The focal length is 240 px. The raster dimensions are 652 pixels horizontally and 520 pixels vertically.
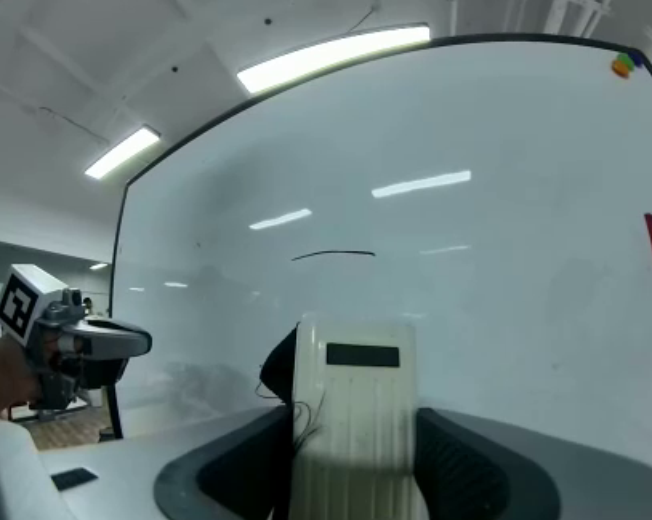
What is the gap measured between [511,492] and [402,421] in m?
0.055

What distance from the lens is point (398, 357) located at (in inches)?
3.60

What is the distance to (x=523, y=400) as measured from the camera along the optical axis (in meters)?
0.167

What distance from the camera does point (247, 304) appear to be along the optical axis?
0.325 m

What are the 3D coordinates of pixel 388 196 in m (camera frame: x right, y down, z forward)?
(0.071, -0.075, 0.274)

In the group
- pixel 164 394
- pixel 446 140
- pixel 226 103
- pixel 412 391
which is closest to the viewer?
pixel 412 391

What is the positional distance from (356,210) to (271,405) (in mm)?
269

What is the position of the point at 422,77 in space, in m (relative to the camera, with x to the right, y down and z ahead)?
(0.129, -0.263, 0.292)

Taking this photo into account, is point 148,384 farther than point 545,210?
Yes

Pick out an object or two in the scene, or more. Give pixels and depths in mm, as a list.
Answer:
- cream eraser (350, 436): 79 mm

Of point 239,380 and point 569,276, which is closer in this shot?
point 569,276

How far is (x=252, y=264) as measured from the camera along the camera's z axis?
0.336 metres

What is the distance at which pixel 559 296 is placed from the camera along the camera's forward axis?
0.174 metres

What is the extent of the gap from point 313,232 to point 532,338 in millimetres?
271

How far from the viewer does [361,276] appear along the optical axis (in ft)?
0.875

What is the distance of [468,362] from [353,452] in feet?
0.594

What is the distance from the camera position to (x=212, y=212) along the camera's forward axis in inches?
15.76

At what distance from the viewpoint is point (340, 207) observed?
29.7cm
